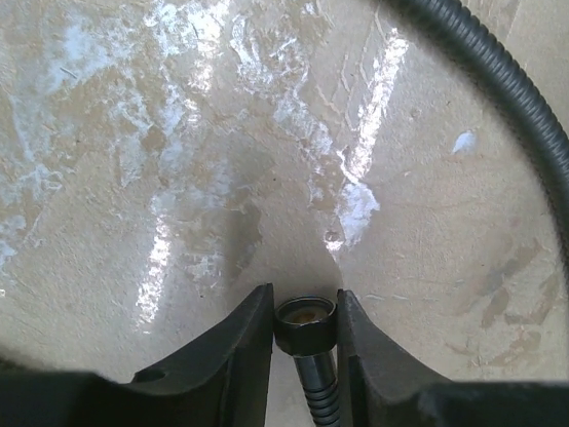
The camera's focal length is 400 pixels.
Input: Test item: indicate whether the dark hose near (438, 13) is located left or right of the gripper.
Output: right
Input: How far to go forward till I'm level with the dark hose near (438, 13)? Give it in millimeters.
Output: 58
